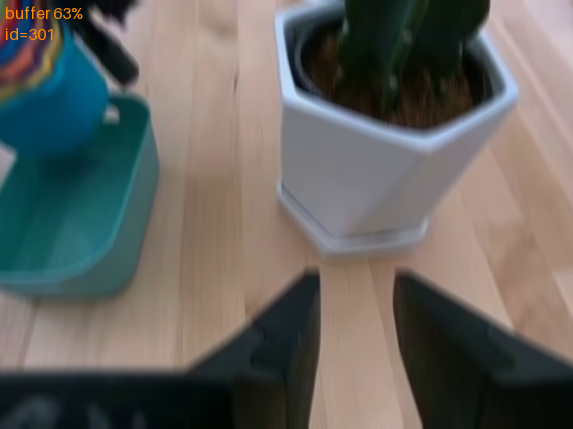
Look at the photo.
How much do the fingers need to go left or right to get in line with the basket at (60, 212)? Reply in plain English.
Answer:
22.1 cm to the left, roughly.
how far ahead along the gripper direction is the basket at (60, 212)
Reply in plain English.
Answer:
Around 19.5 cm forward.
